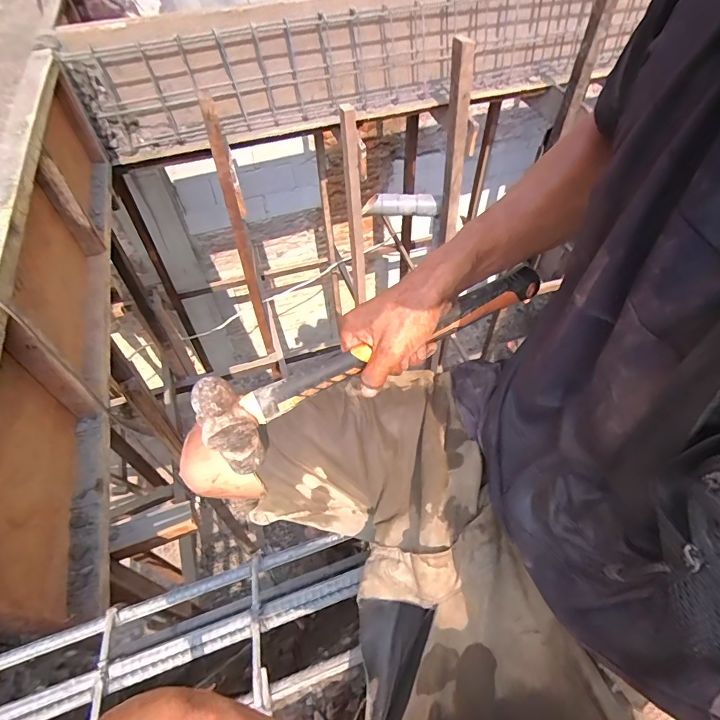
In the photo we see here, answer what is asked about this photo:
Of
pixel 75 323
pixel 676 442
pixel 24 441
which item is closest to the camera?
pixel 676 442

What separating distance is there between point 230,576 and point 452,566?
0.860 feet

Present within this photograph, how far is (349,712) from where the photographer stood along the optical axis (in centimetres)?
41.8

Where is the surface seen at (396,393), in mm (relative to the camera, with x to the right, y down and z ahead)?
(42, 38, 482)

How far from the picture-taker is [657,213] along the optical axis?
195mm

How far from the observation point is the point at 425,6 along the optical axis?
5.724ft

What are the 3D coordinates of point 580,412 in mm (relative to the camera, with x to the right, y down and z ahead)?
(142, 33, 273)

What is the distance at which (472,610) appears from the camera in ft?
1.116

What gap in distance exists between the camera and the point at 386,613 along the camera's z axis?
40.0 centimetres

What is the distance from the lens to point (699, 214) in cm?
17.7

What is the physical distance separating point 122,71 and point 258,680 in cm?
193.1

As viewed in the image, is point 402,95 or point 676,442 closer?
point 676,442

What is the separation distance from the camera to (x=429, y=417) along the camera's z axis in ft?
1.475

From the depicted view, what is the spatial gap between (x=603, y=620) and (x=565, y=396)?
0.485ft

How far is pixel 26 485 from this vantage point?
29.38 inches

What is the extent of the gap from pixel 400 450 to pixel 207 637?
27.7 centimetres

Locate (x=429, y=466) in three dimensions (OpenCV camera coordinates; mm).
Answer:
(68, 105, 417)

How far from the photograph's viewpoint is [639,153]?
21.3 cm

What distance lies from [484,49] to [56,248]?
1.907 meters

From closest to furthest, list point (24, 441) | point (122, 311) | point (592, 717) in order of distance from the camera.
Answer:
point (592, 717)
point (24, 441)
point (122, 311)

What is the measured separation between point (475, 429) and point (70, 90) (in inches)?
67.77

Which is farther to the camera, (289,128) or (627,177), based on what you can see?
(289,128)

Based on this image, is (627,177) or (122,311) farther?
(122,311)
